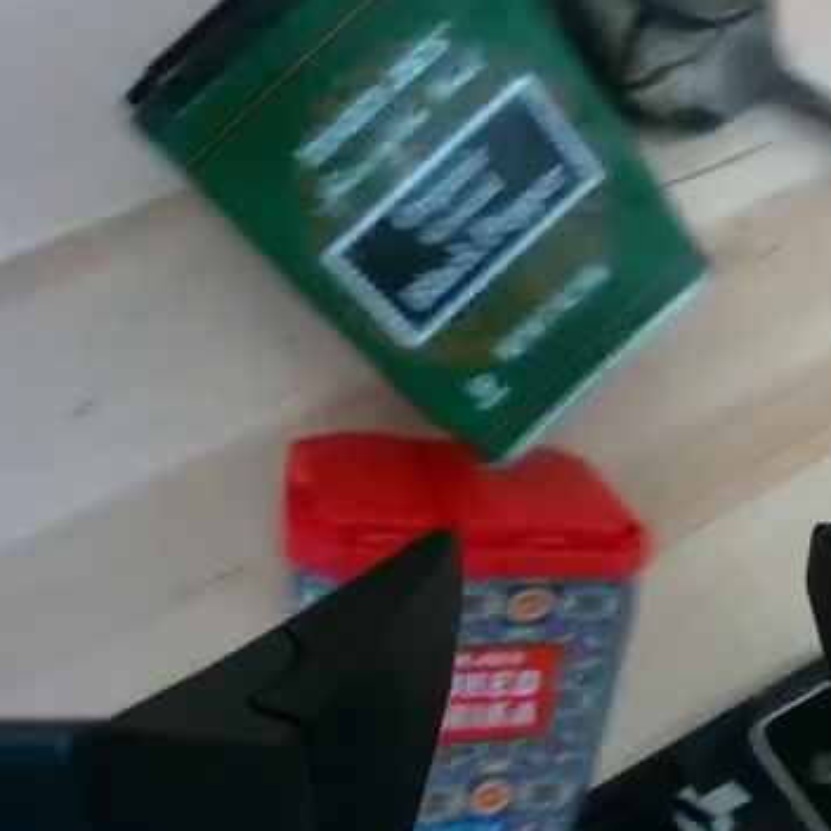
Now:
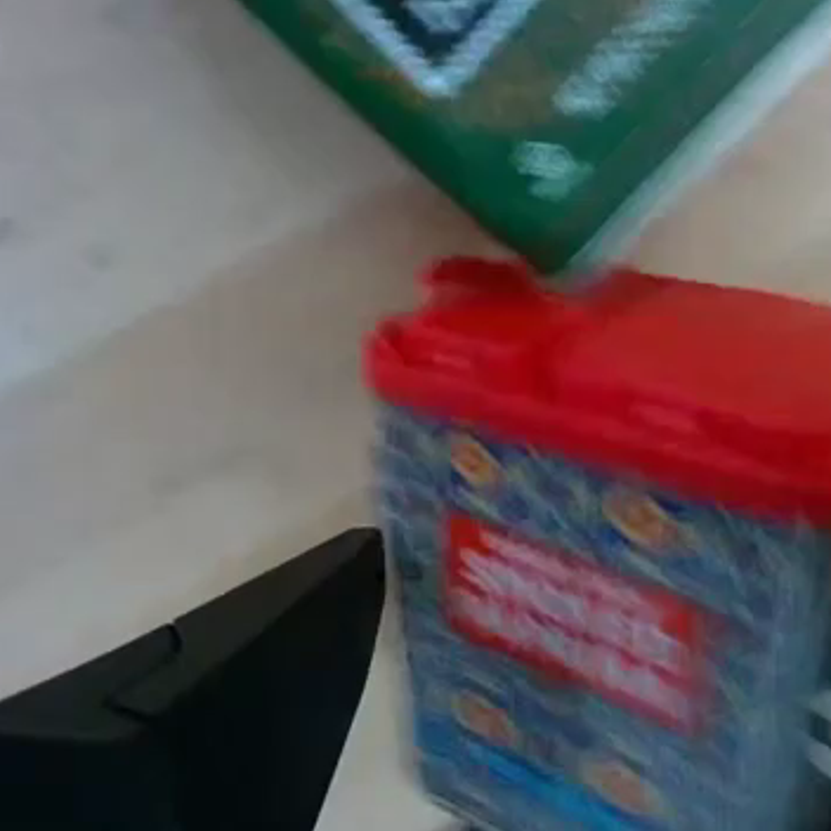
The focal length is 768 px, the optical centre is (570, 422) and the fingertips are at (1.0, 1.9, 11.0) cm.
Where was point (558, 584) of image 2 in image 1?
[464, 671]
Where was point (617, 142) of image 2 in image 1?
[534, 377]
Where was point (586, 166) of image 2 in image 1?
[513, 392]
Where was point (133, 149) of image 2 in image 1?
[183, 355]
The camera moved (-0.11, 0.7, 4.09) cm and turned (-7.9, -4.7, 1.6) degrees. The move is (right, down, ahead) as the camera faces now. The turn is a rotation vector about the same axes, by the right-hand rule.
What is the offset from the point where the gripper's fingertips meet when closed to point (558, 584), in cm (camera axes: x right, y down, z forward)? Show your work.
Match in image 1: (464, 671)
Lens distortion: too large to triangulate
Estimated depth ≈ 9.6 cm
Right of the camera = (x - centre x) * depth / focal length = (558 - 570) * 9.6 / 768 = -0.1 cm
Down from the camera = (y - centre y) * depth / focal length = (584 - 422) * 9.6 / 768 = 2.0 cm
Offset = (right, down, depth) - fingertips = (-0.1, 2.0, 9.6) - (1.0, 1.9, 11.0) = (-1.1, 0.1, -1.4) cm
Between the fingers? yes
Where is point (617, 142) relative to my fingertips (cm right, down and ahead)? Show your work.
Match in image 1: (534, 377)
Lens distortion: small
With the camera's turn undone = (534, 377) rotated by (7.9, 4.7, -1.6) degrees = (594, 269)
Parallax in y = 269 - 142 = 127 px
Pixels from centre = 269 - 422 = -153 px
Depth = (focal length * move down - pixels from centre * move ahead) / parallax = (768 * 0.7 - (-153) * 4.09) / 127 = (537.6 - (-625.77)) / 127 = 1163.37 / 127 = 9.2 cm
Right of the camera = (x - centre x) * depth / focal length = (617 - 570) * 9.2 / 768 = 0.6 cm
Down from the camera = (y - centre y) * depth / focal length = (142 - 422) * 9.2 / 768 = -3.4 cm
Offset = (right, down, depth) - fingertips = (0.6, -3.4, 9.2) - (1.0, 1.9, 11.0) = (-0.4, -5.3, -1.8) cm
Between the fingers? no
